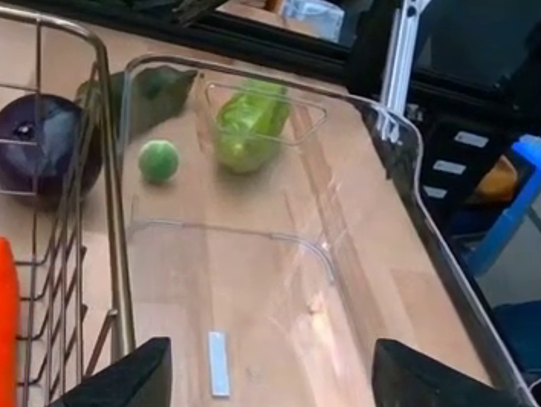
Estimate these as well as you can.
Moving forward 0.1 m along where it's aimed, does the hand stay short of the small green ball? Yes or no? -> Yes
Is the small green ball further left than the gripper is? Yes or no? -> Yes
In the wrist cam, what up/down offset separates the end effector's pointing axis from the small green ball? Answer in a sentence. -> Nudge it 0.018 m up.
